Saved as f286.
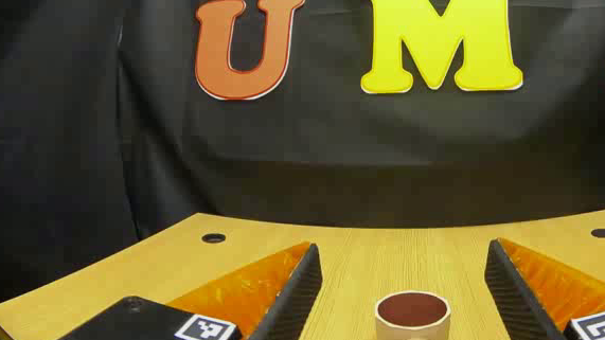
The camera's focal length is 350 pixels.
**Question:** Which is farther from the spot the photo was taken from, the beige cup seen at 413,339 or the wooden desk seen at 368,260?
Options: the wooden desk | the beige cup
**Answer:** the wooden desk

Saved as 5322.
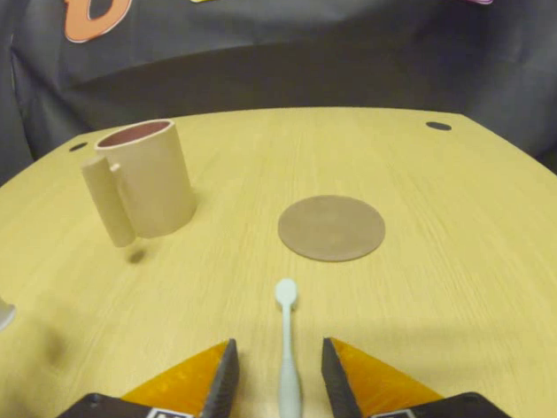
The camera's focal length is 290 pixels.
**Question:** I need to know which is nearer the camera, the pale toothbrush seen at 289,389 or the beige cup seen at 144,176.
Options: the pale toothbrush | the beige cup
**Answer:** the pale toothbrush

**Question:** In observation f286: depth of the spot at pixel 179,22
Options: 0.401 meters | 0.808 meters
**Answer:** 0.808 meters

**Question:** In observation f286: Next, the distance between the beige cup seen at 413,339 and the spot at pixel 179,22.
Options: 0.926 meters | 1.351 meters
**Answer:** 0.926 meters

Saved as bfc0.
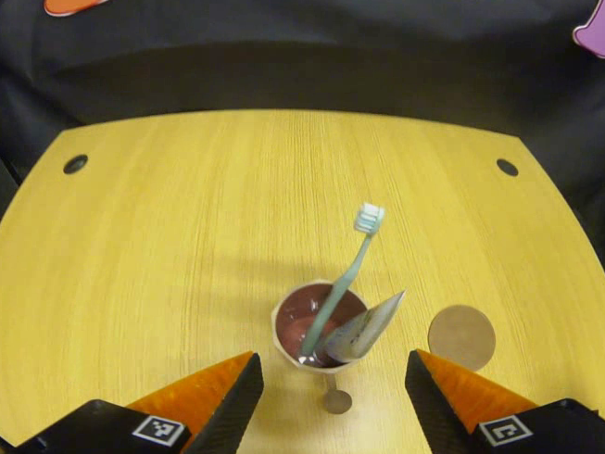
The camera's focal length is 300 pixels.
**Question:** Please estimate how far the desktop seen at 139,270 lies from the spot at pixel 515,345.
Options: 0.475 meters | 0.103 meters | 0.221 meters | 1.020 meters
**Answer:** 0.475 meters

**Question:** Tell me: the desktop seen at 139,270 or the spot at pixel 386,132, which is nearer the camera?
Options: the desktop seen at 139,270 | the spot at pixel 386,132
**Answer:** the desktop seen at 139,270

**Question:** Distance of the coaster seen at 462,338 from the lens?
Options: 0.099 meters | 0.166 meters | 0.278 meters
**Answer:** 0.278 meters

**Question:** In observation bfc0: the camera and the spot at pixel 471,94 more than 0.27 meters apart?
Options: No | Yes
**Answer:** Yes

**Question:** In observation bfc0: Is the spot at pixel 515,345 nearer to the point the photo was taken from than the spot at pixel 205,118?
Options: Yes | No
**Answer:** Yes

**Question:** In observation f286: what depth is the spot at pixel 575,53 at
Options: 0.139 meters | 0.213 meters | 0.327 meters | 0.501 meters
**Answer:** 0.501 meters

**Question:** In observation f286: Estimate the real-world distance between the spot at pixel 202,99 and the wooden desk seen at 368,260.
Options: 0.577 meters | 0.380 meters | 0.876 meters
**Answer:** 0.577 meters

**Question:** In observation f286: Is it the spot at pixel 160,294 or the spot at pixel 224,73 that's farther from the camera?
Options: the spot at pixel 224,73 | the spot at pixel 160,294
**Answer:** the spot at pixel 224,73

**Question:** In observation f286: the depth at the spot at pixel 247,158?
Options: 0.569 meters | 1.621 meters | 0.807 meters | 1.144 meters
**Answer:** 0.807 meters

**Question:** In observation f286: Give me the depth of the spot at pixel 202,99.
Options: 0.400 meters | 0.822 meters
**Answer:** 0.822 meters

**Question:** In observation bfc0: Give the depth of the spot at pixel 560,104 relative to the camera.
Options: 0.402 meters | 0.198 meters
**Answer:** 0.402 meters

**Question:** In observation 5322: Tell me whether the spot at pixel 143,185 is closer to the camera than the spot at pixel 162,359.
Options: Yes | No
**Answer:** No

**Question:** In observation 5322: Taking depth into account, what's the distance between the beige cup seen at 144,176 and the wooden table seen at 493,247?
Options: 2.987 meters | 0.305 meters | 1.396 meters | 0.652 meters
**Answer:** 0.305 meters

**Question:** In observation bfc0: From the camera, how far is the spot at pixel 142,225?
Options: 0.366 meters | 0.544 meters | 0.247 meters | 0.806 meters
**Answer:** 0.366 meters

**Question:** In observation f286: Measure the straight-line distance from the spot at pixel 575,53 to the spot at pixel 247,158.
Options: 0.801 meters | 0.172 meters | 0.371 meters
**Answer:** 0.801 meters

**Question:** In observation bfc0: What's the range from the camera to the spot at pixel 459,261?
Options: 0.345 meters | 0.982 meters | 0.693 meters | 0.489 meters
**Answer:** 0.345 meters

